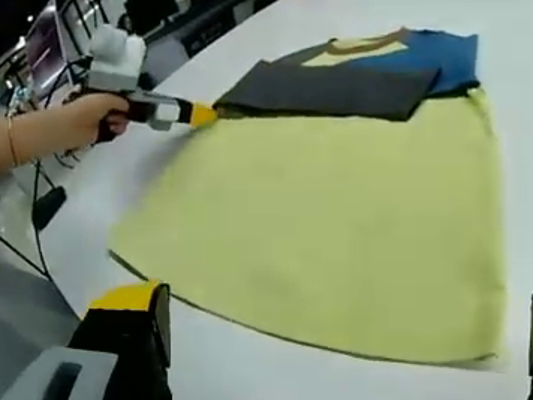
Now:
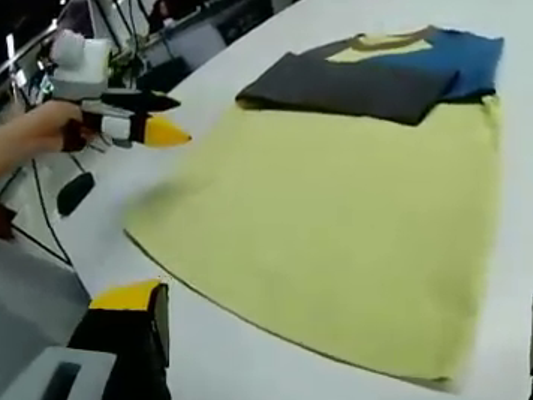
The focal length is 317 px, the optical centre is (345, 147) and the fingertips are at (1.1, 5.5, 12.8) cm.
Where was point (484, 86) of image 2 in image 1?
[467, 79]
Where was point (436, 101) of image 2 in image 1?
[423, 97]
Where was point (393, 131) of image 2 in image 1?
[383, 128]
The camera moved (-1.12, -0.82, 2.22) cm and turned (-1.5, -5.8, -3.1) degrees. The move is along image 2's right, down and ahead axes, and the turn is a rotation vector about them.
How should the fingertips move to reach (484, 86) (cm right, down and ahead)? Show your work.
Same point in image 1: (467, 79)
Lens distortion: too large to triangulate
Depth ≈ 28.1 cm
Right of the camera ≈ 13.4 cm
Down from the camera ≈ -5.9 cm
Offset = (right, down, depth) - fingertips = (13.4, -5.9, 28.1) - (1.1, 5.5, 12.8) = (12.3, -11.4, 15.3) cm
Between the fingers? no
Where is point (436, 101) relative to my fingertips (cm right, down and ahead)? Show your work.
Same point in image 1: (423, 97)
Lens distortion: too large to triangulate
Depth ≈ 29.4 cm
Right of the camera ≈ 8.8 cm
Down from the camera ≈ -4.5 cm
Offset = (right, down, depth) - fingertips = (8.8, -4.5, 29.4) - (1.1, 5.5, 12.8) = (7.7, -10.0, 16.6) cm
Between the fingers? no
